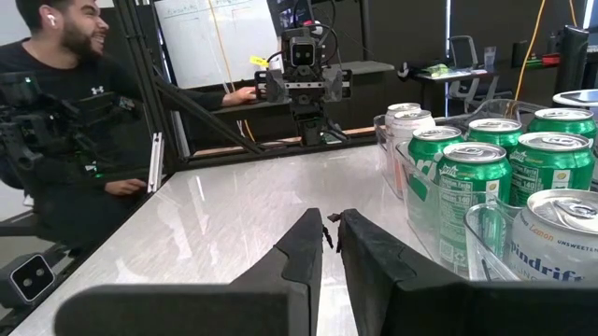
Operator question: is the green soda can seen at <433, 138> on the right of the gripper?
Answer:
yes
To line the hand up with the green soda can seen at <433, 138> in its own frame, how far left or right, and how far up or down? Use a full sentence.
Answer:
The in-plane displacement from the gripper axis to the green soda can seen at <433, 138> amounts to 135 mm to the right and 33 mm down.
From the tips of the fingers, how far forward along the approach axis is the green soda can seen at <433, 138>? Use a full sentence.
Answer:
The forward distance from the fingertips along the tool axis to the green soda can seen at <433, 138> is 239 mm.
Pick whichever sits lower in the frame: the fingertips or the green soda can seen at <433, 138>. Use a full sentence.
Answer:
In the frame, the fingertips appear lower than the green soda can seen at <433, 138>.
